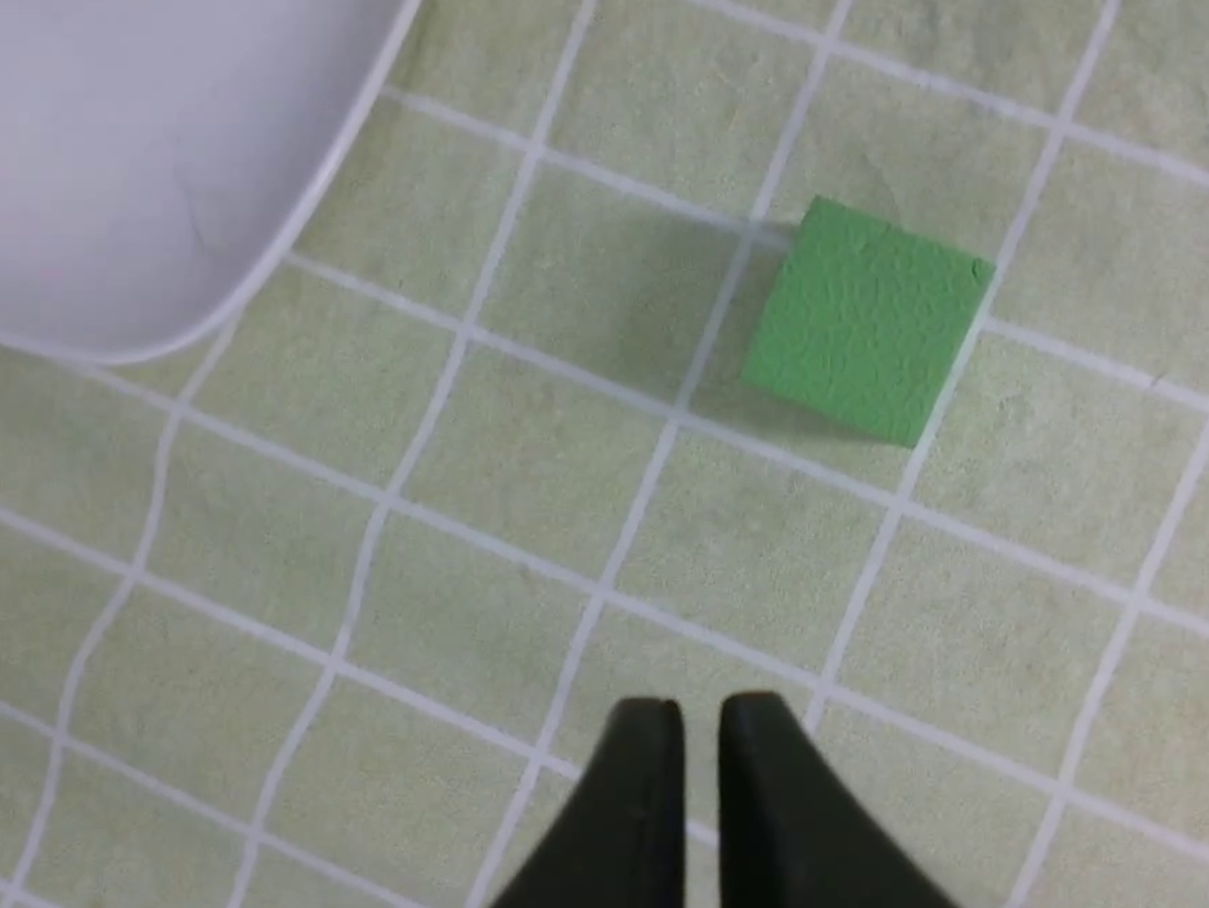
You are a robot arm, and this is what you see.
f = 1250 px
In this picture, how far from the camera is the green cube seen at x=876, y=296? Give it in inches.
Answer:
The depth of the green cube seen at x=876, y=296 is 8.6 in.
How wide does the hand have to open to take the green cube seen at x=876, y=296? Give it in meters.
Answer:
The physical width of the green cube seen at x=876, y=296 comes out to 0.034 m.
